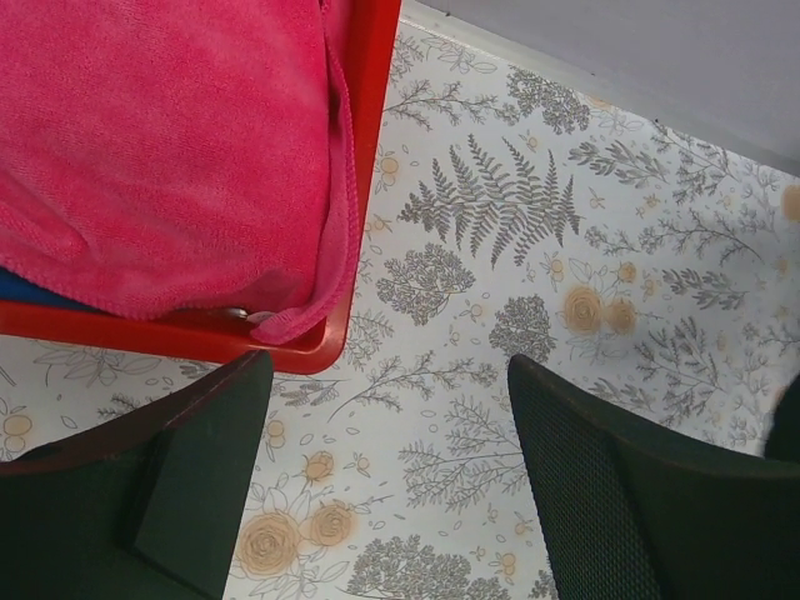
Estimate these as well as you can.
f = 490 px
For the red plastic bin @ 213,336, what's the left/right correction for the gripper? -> Maybe 8.1cm left.
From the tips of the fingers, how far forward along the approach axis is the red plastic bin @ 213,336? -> 5.1cm in the pointing direction.
